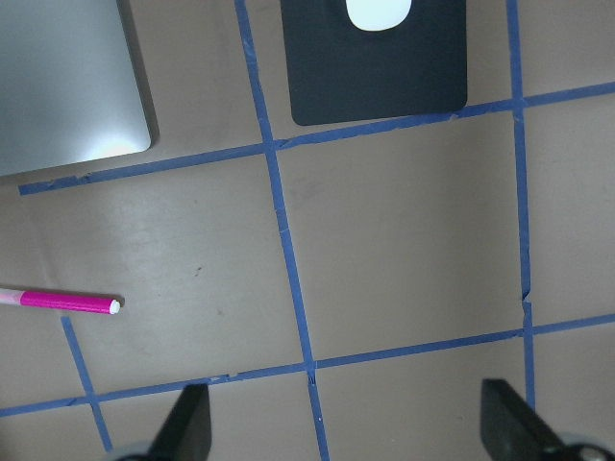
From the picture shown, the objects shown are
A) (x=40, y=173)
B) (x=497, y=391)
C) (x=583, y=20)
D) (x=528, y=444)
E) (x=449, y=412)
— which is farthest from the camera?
(x=449, y=412)

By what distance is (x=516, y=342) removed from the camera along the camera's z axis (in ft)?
1.602

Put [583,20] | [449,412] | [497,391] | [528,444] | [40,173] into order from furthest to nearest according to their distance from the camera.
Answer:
[449,412], [40,173], [583,20], [497,391], [528,444]

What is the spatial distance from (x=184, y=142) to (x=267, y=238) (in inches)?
4.87

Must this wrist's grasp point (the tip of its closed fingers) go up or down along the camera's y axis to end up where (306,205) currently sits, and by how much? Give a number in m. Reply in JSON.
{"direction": "up", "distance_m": 0.083}

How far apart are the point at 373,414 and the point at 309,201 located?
0.257m

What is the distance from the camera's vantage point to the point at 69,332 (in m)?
0.482

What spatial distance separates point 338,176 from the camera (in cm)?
44.1

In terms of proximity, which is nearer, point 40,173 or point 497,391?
point 497,391

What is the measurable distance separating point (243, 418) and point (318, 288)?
17.9cm

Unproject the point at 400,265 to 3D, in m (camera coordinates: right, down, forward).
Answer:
(0.094, 0.036, 0.465)

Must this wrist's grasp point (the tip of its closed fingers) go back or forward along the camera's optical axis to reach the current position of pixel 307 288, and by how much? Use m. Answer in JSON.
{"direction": "forward", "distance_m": 0.310}

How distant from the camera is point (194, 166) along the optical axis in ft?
1.436

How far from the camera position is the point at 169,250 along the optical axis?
459mm

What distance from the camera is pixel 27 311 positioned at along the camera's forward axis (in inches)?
18.74

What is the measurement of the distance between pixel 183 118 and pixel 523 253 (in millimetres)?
367

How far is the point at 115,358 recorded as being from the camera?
490 millimetres

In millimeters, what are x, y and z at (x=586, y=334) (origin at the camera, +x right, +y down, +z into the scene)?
(303, 114, 486)

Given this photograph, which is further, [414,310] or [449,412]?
[449,412]

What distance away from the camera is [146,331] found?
1.582ft

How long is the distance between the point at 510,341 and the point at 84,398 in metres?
0.479

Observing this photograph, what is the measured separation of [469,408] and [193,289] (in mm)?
337

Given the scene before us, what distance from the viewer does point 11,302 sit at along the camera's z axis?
46.2cm

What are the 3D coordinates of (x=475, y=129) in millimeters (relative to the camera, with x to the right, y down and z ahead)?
(159, -98, 430)

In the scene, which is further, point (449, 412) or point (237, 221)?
point (449, 412)

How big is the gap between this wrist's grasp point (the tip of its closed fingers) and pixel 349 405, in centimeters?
37.6

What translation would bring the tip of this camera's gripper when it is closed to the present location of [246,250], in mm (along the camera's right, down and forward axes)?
(-77, -37, 299)
